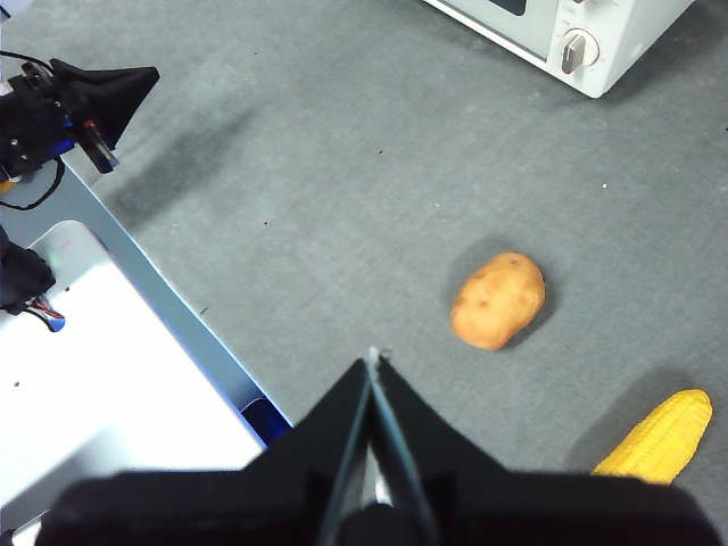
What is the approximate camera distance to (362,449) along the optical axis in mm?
111

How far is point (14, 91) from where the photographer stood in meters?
0.43

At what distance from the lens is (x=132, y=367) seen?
0.50 meters

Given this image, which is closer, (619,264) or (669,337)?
(669,337)

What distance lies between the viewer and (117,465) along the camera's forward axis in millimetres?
468

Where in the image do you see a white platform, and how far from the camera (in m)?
(104, 377), 0.502 m

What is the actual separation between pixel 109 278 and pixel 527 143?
45.7 cm

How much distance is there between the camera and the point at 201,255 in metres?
0.54

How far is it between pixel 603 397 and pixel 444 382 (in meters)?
0.13

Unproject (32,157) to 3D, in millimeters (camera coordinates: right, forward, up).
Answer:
(-306, 462, 102)

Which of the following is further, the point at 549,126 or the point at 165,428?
the point at 549,126

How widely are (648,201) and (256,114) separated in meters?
0.42

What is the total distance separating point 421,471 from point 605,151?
511mm

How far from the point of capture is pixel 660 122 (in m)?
0.52

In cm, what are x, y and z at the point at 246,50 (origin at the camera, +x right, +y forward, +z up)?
(-15.5, 63.1, 27.0)

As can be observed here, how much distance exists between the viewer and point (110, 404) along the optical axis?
490 millimetres

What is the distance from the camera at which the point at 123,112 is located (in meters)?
0.51

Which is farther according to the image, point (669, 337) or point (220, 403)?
point (220, 403)
